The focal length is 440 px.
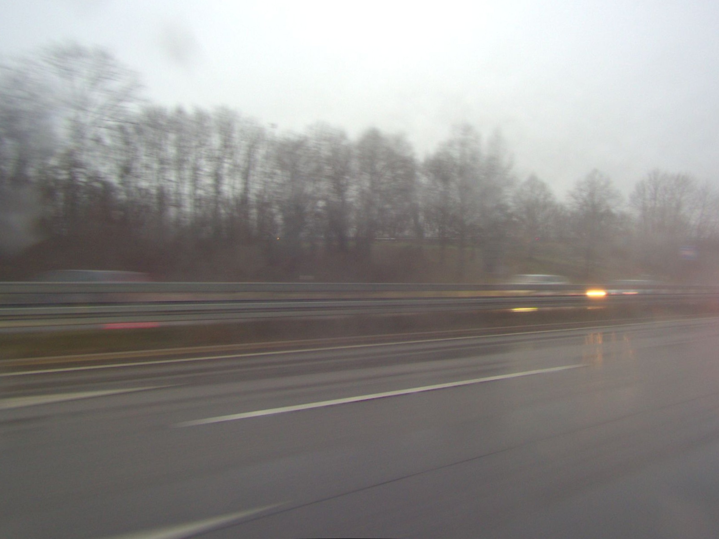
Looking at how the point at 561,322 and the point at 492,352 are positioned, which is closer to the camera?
the point at 492,352

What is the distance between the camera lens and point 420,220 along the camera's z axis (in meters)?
63.6

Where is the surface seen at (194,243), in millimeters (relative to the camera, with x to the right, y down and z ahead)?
(-12122, -1858, 32271)

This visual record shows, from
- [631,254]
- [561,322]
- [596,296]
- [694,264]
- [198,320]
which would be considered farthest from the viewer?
[631,254]

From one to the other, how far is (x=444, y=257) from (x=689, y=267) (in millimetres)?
38501

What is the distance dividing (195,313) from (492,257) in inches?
1284

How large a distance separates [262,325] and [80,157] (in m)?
34.3

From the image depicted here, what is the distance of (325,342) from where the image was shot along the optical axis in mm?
9433

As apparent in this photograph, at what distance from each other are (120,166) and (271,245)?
2107cm

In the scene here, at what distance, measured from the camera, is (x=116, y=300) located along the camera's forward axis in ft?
29.1

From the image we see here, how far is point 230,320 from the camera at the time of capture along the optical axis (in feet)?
34.1

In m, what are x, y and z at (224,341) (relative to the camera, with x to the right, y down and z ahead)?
(-2.62, 1.33, 8.50)

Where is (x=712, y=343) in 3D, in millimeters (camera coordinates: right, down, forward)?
(15756, 3195, 20010)

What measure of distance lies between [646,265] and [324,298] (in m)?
18.3

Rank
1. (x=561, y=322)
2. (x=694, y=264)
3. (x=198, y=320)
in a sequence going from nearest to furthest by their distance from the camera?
(x=198, y=320)
(x=561, y=322)
(x=694, y=264)

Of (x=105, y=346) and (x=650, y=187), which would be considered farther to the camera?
(x=650, y=187)

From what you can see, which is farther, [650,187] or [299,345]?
[650,187]

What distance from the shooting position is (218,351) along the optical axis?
26.7 feet

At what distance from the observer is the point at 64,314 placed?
25.8ft

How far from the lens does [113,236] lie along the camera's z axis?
27.7 m

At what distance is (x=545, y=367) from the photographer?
7.14m

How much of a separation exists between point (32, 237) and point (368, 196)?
27269mm

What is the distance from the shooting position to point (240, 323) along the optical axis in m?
9.67
